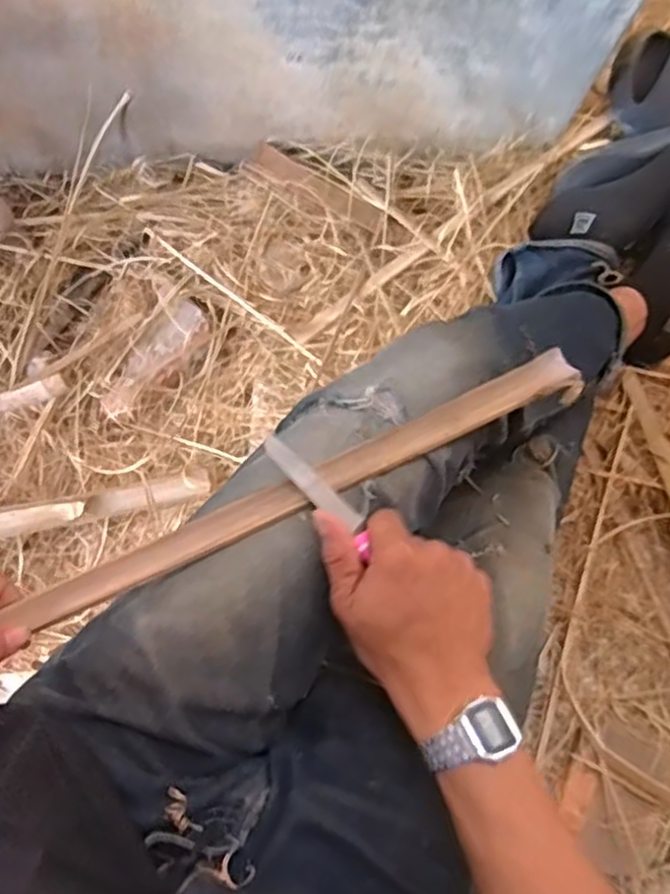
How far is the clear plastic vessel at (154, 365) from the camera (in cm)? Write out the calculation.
Endpoints: (202, 308), (106, 416)
Physical span ≈ 17.9 cm
Span in the image = √((202 - 106)² + (416 - 308)²) = 144 px
Focal length ≈ 710 px
Depth = focal length × physical span / span in the image = 710 × 17.9 / 144 = 88.3 cm
